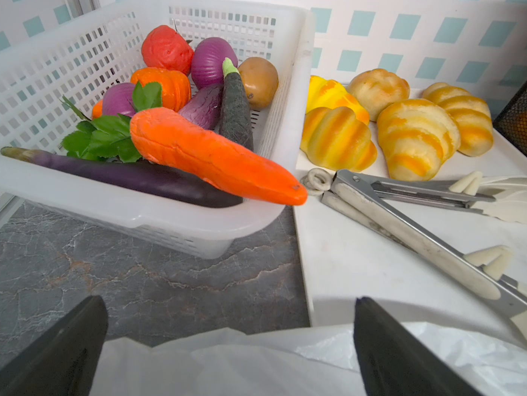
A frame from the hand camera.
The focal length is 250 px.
Q1. When rendering a z-buffer whose values increase with distance from the camera, which has the larger value, the orange carrot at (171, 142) or the purple onion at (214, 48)?
A1. The purple onion.

Q2. Towing the orange carrot and the purple onion away from the lens together, is the orange carrot the trailing one?
A2. Yes.

